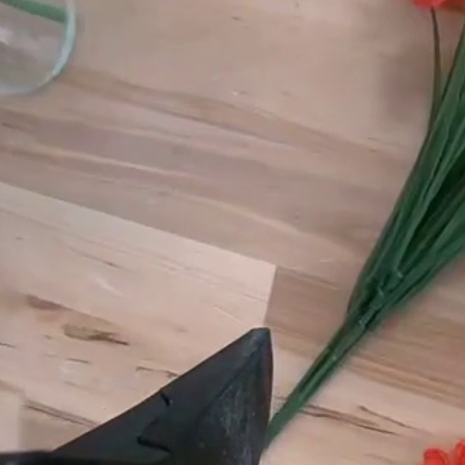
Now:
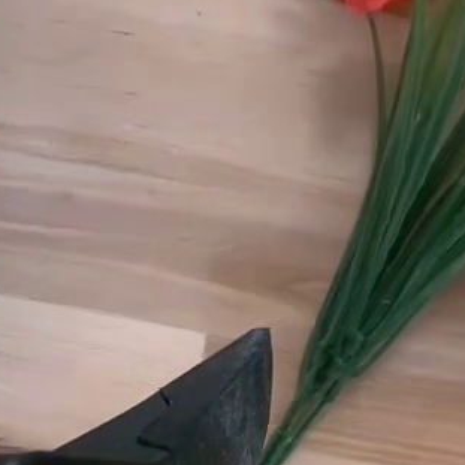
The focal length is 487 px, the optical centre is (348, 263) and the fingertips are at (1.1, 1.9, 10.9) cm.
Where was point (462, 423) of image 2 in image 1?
out of view
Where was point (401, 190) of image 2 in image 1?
[444, 155]
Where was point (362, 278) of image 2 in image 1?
[405, 226]
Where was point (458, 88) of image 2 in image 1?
out of view
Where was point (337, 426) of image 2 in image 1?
[374, 354]
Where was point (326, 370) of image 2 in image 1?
[370, 302]
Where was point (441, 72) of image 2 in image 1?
out of view
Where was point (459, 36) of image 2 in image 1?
out of view
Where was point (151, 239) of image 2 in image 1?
[241, 185]
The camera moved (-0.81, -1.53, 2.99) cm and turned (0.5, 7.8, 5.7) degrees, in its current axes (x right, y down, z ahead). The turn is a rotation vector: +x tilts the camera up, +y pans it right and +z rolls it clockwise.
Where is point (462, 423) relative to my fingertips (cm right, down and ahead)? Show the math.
In image 1: out of view, so can't triangulate
Estimated depth ≈ 15.1 cm
Right of the camera = (x − centre x) × depth ÷ focal length = (462 − 348) × 15.1 ÷ 487 = 3.5 cm
Down from the camera = (y − centre y) × depth ÷ focal length = (423 − 263) × 15.1 ÷ 487 = 5.0 cm
Offset = (right, down, depth) − fingertips = (3.5, 5.0, 15.1) − (1.1, 1.9, 10.9) = (2.4, 3.1, 4.2) cm
Would the fingertips close on that exact spot? no
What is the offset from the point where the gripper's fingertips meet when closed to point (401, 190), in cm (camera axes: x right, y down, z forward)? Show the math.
In image 1: (444, 155)
Lens distortion: small
With the camera's turn undone = (444, 155) rotated by (-0.5, -7.8, -5.7) degrees = (366, 156)
Shift in x = 366 − 401 = -35 px
Pixels from centre = 366 − 348 = 18 px
Depth = (focal length × move right − pixels from centre × move ahead) ÷ shift = (487 × (-0.81) − 18 × 2.99) ÷ (-35) = (-394.47 − 53.82) ÷ (-35) = -448.29 ÷ (-35) = 12.8 cm
Right of the camera = (x − centre x) × depth ÷ focal length = (401 − 348) × 12.8 ÷ 487 = 1.4 cm
Down from the camera = (y − centre y) × depth ÷ focal length = (190 − 263) × 12.8 ÷ 487 = -1.9 cm
Offset = (right, down, depth) − fingertips = (1.4, -1.9, 12.8) − (1.1, 1.9, 10.9) = (0.3, -3.8, 1.9) cm
Would the fingertips close on that exact spot? no
